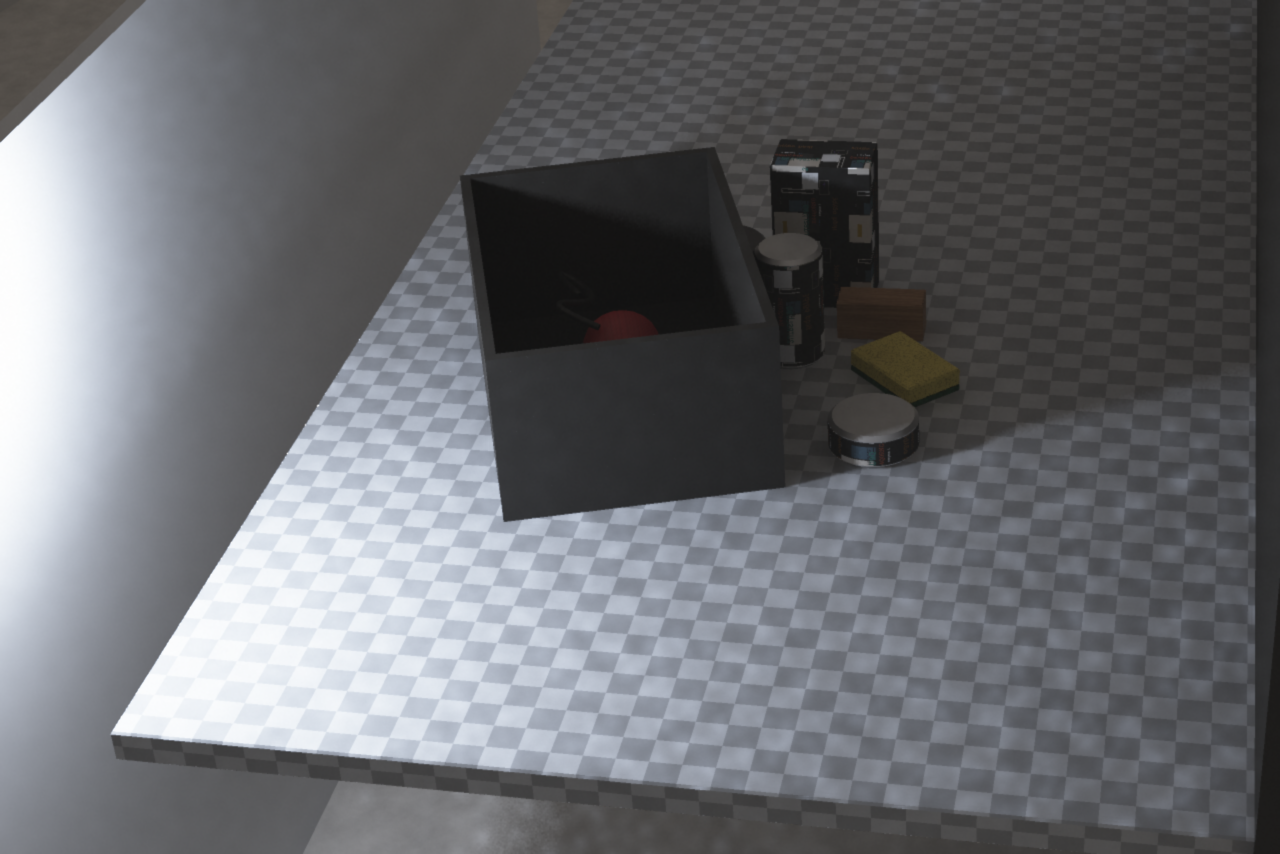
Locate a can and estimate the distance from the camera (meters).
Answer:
(795, 295), 2.312 meters

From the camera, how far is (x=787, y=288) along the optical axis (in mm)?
2308

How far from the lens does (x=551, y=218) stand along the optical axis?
242.2 centimetres

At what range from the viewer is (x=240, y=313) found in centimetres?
252.5

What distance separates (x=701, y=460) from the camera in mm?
2154

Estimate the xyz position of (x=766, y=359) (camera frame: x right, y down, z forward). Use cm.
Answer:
(11.2, -6.0, 210.7)

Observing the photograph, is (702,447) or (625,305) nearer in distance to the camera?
(702,447)

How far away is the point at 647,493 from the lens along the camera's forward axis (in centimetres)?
216.5

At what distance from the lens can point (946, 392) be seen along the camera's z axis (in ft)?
7.536

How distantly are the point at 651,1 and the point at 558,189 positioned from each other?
2.894ft

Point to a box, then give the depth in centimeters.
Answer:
(830, 206), 240.0 centimeters

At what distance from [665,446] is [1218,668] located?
52.8 cm

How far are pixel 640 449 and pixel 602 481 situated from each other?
47 millimetres

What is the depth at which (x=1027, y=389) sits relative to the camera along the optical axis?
229.9cm

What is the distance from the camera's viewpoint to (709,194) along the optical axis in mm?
2422

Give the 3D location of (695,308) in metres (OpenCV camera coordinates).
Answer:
(0.058, -0.123, 2.473)

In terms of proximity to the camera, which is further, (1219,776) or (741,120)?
(741,120)

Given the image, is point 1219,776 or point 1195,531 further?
point 1195,531

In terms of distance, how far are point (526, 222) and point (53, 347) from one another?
53.0 centimetres
